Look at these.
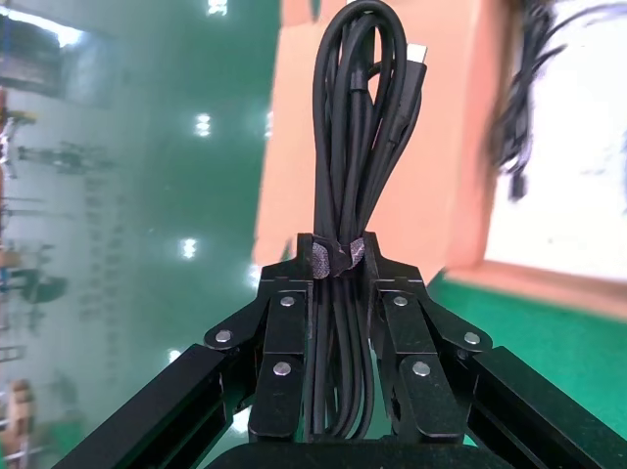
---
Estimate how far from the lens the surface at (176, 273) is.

65.9 centimetres

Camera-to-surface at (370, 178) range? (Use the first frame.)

15.0 centimetres

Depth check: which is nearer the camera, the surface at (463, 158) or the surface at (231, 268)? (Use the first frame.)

the surface at (463, 158)

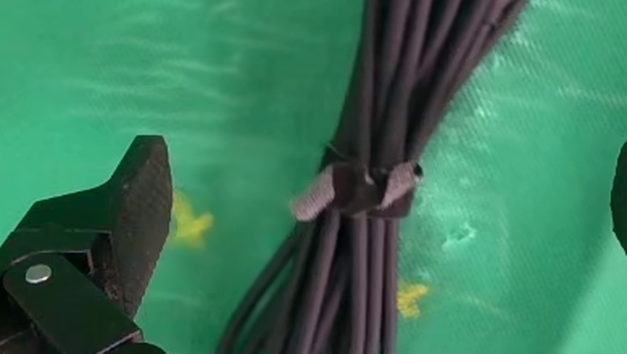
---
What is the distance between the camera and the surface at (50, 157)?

19.6 centimetres

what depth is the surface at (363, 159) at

17.1 centimetres

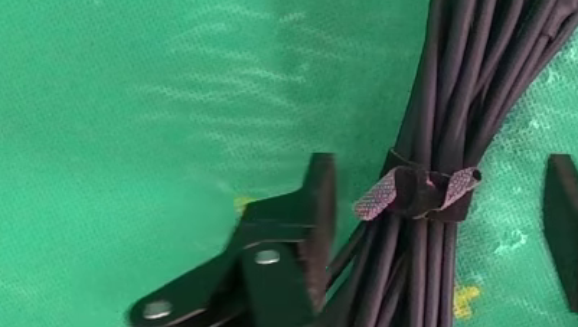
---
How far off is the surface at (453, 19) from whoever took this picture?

14.5 centimetres

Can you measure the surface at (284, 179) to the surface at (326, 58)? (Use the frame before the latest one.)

3.5 centimetres

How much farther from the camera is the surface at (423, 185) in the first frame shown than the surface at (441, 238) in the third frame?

18.7 centimetres

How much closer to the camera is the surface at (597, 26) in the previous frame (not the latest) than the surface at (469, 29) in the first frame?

13.7 centimetres

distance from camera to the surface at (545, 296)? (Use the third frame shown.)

17.9 centimetres

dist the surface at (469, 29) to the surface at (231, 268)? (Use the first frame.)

37.7 centimetres

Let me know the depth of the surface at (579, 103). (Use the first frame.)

30.0 centimetres

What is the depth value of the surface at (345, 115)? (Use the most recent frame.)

17.7 centimetres

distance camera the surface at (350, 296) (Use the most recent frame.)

17.2 centimetres

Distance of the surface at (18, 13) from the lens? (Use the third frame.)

18.4 centimetres

